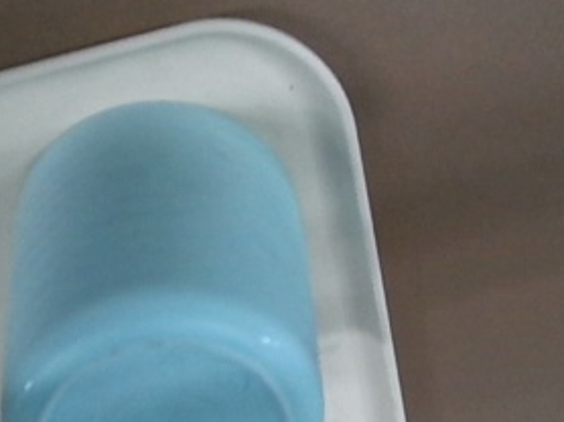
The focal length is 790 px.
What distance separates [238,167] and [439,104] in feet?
0.212

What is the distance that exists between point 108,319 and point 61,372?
11 mm

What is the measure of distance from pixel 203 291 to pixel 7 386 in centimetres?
3.7

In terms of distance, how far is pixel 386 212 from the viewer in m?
0.220

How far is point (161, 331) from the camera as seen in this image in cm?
12.5

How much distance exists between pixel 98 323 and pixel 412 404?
148 millimetres

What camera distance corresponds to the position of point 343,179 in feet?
0.691

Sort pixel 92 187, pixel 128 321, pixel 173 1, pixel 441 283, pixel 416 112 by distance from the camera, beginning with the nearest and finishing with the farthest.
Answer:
pixel 128 321
pixel 92 187
pixel 173 1
pixel 416 112
pixel 441 283

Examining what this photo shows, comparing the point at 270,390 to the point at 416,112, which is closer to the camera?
the point at 270,390

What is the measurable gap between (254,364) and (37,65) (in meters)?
0.097

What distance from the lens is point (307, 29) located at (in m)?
0.197

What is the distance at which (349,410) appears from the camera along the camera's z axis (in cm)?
24.3

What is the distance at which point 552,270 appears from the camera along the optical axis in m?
0.237

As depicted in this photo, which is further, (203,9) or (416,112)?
(416,112)

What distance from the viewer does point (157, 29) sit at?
7.48 inches

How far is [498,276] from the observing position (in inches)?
9.24

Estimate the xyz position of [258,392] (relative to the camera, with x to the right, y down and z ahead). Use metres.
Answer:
(-0.004, 0.030, 0.132)

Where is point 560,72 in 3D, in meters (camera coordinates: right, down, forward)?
(0.073, -0.037, 0.213)

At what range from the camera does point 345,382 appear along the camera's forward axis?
238 millimetres

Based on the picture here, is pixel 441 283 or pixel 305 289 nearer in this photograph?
pixel 305 289

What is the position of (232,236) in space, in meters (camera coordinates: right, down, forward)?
(-0.009, 0.005, 0.146)

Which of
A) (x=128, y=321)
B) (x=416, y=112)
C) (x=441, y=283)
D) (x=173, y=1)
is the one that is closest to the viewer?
(x=128, y=321)

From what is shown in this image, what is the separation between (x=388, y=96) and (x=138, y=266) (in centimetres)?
9.9
